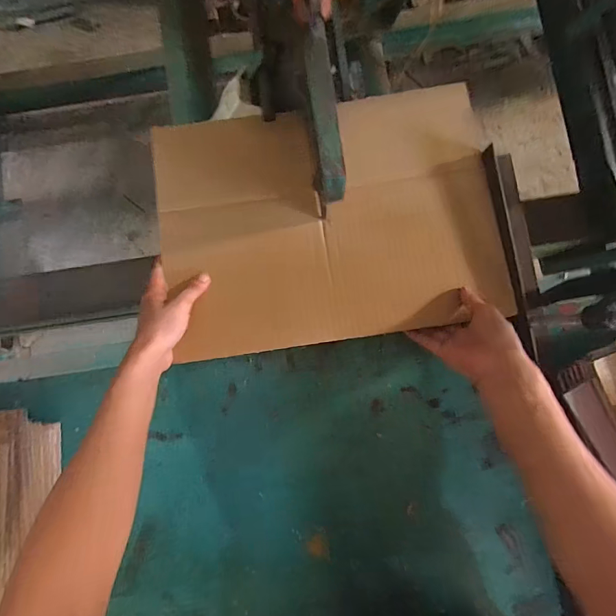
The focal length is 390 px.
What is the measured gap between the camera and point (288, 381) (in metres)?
0.519

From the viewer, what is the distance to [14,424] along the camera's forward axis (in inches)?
18.07

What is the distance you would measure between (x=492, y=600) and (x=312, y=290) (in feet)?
1.463

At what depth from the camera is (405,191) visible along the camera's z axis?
1.662 ft

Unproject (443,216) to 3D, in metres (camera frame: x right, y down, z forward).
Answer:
(0.176, -0.119, 0.500)

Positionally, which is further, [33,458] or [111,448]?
[33,458]

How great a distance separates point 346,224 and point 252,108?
0.652 ft

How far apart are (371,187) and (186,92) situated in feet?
1.350

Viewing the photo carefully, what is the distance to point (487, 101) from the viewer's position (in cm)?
139.7

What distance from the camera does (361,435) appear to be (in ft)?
1.669

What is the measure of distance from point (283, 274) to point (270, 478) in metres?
0.269

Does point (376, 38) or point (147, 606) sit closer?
point (147, 606)

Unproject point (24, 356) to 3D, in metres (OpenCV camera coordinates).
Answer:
(-0.985, 0.166, 1.322)

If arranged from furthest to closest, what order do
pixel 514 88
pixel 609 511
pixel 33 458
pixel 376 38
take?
pixel 514 88
pixel 376 38
pixel 33 458
pixel 609 511

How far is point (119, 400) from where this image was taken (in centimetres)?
37.0

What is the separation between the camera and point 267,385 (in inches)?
20.43

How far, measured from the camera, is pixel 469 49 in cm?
132.7

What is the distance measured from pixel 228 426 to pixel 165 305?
0.185 m

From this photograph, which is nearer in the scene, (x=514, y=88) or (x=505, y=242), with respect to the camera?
(x=505, y=242)

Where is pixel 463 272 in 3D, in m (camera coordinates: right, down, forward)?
(0.195, -0.044, 0.486)

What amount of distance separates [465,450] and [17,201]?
153.6 cm

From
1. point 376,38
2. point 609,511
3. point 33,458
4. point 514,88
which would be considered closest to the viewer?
point 609,511

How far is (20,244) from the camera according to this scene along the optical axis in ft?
4.396
